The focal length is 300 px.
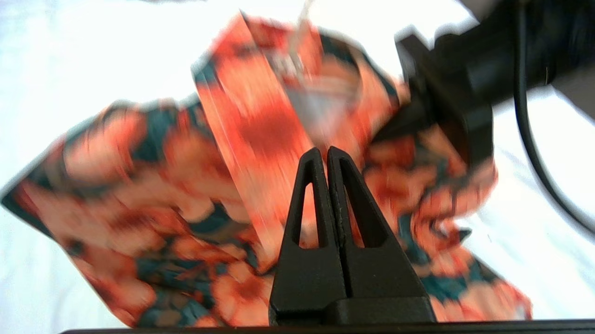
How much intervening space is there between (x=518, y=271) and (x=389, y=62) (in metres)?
0.443

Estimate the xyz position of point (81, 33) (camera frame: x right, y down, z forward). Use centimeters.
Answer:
(-52.8, -33.6, 72.3)

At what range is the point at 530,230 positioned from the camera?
460mm

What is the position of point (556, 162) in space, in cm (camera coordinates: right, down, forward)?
(43.8, -1.6, 51.1)

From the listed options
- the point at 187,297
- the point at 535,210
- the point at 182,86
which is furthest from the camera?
the point at 182,86

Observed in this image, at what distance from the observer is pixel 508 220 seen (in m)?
0.469

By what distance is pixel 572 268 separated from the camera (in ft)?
1.426

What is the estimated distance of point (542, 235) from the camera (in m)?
0.456

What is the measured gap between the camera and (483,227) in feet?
1.526

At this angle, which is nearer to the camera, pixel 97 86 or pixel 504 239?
pixel 504 239

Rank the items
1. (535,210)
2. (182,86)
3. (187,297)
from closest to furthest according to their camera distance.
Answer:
(187,297), (535,210), (182,86)

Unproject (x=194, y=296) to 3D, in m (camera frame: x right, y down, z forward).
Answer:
(-0.133, 0.157, 0.380)

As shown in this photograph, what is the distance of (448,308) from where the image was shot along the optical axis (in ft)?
1.312

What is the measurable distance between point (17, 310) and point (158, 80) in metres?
0.460

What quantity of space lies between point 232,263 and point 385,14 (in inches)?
26.39

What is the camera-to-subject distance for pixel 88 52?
2.261 feet

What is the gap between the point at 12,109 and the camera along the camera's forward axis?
1.977 ft

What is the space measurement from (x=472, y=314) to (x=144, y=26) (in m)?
0.883

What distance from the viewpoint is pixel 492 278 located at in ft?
1.364

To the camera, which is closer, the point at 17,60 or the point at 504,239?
the point at 504,239

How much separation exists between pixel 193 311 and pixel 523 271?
0.458m

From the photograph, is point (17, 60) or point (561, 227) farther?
point (17, 60)

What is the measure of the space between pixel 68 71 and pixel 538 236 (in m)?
0.951
